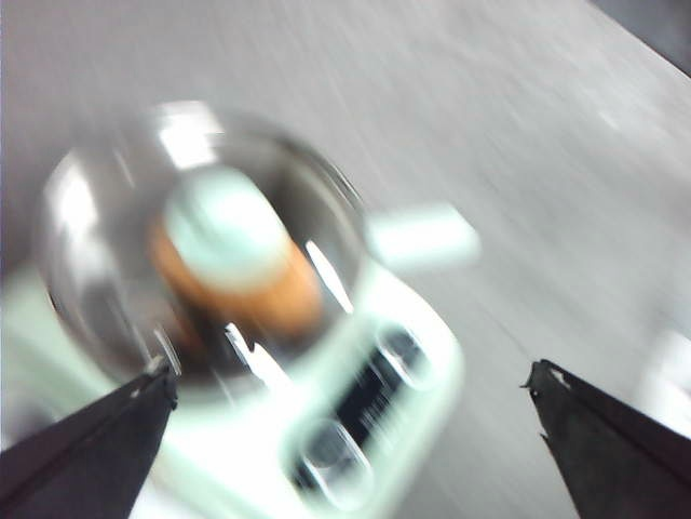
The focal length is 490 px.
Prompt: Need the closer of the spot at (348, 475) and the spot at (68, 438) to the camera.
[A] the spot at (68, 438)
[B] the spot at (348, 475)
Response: [A]

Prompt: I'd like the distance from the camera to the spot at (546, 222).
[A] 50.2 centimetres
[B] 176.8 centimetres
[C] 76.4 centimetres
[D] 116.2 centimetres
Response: [A]

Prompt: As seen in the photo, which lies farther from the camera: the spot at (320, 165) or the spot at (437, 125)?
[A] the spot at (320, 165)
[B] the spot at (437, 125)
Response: [B]

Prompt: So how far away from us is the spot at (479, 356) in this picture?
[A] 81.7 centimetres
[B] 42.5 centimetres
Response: [B]

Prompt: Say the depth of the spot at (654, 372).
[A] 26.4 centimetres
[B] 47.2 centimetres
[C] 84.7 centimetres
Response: [B]

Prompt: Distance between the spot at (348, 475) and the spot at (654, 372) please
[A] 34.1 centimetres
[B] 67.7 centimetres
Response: [A]

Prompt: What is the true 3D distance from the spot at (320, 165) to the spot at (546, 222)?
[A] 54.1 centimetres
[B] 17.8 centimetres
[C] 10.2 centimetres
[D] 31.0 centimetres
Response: [D]

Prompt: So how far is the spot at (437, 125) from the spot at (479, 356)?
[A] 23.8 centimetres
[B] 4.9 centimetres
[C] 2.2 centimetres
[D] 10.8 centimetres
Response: [A]

